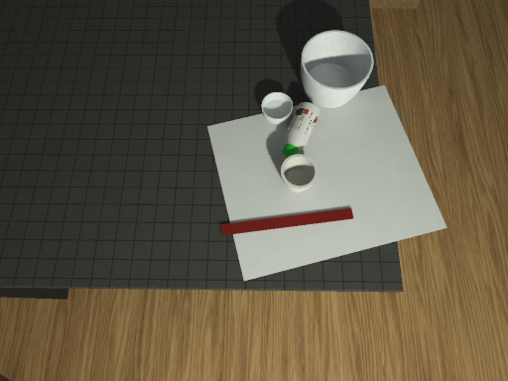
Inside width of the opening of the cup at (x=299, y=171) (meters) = 0.055
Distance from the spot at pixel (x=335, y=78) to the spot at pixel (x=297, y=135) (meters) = 0.176
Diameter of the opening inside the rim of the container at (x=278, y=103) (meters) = 0.058
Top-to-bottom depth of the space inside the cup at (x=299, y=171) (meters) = 0.042
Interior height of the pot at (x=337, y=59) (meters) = 0.075
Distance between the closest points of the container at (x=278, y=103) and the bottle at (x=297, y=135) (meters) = 0.007
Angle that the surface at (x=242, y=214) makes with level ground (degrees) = 0
